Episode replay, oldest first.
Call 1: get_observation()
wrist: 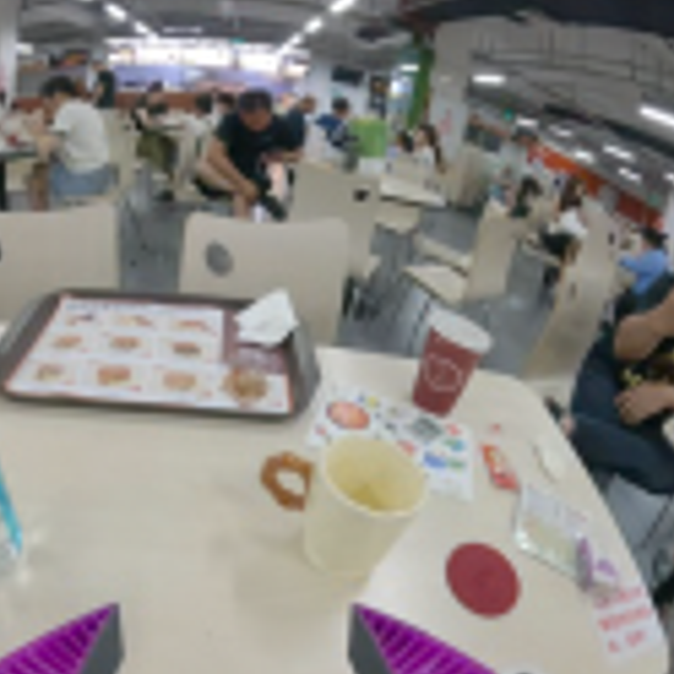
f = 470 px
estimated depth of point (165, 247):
119 inches
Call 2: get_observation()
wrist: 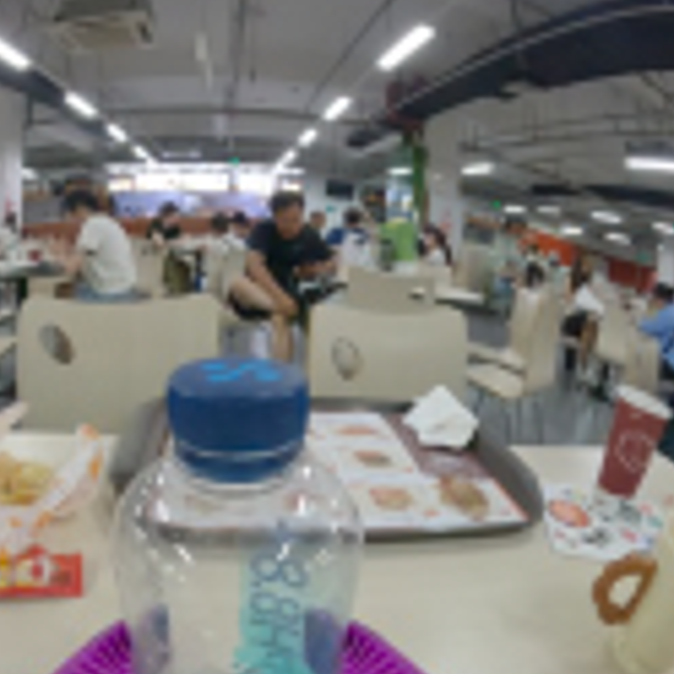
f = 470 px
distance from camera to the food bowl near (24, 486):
12 inches
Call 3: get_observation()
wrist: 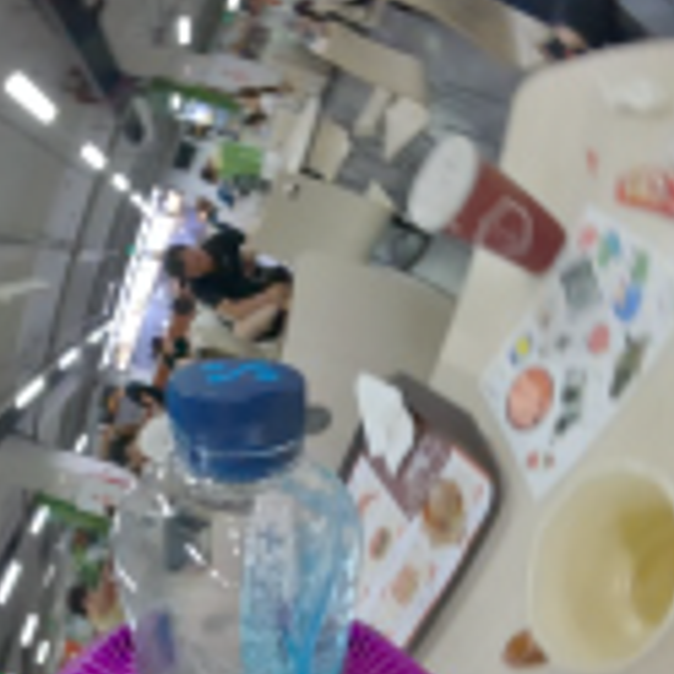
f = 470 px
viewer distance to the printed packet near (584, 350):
13 inches
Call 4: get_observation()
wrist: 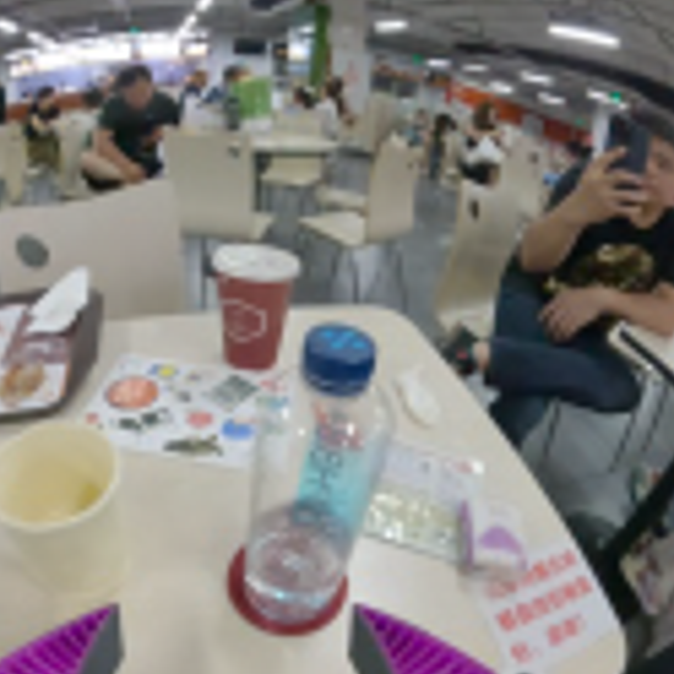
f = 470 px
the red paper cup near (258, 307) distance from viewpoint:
19 inches
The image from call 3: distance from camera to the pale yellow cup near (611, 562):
8 inches
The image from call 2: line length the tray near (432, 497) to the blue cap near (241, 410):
16 inches
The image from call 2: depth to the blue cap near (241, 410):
3 inches
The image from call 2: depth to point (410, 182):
272 inches
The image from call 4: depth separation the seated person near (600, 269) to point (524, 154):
95 inches
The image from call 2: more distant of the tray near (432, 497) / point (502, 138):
point (502, 138)
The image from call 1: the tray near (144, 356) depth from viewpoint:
23 inches
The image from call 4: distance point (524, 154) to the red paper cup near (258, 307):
144 inches
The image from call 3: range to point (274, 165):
90 inches
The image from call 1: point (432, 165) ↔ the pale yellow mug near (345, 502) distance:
185 inches
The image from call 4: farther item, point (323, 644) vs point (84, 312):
point (84, 312)
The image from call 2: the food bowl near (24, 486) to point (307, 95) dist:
291 inches
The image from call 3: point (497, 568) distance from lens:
13 inches
